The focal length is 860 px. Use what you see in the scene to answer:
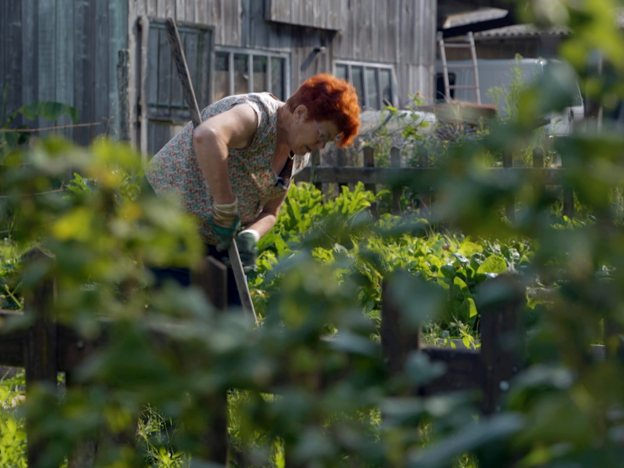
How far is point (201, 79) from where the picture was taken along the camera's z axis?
31.0ft

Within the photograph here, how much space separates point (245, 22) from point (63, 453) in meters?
9.70

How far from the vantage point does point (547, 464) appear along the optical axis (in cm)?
81

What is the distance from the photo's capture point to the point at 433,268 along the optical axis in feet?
14.1

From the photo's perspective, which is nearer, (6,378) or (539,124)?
(539,124)

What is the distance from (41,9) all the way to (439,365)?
30.0 ft

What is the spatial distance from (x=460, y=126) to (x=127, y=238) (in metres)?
7.44

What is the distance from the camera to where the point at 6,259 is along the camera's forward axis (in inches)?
195

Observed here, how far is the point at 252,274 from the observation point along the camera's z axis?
427 cm

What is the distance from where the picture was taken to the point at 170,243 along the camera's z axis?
92 cm

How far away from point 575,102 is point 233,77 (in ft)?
31.6

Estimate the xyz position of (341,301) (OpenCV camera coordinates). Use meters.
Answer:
(0.03, 0.08, 0.96)

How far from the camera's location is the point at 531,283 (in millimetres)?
3821

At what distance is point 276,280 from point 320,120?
30.4 inches

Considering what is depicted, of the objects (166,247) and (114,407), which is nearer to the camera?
(166,247)

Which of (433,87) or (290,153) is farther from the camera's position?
(433,87)

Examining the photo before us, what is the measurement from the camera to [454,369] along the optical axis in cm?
172

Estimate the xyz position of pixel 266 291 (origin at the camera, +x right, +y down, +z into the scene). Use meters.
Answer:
(-0.21, 0.26, 3.91)

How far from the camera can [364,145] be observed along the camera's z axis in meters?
7.57

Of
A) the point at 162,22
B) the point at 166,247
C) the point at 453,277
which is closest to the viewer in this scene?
the point at 166,247

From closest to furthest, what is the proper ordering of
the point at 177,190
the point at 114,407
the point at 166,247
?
the point at 166,247
the point at 114,407
the point at 177,190

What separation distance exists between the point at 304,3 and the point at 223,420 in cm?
973

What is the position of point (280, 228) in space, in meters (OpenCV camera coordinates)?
(-0.19, -0.03, 5.33)
